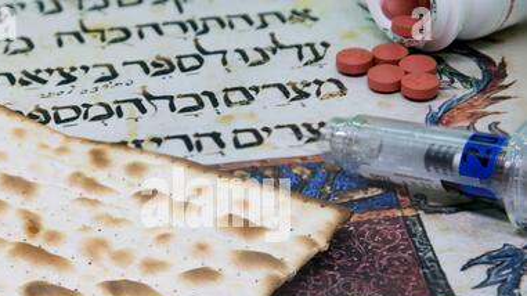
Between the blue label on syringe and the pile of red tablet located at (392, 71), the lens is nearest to the blue label on syringe.
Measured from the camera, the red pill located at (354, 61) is 49 cm away.
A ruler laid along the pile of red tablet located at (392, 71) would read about 3 cm.
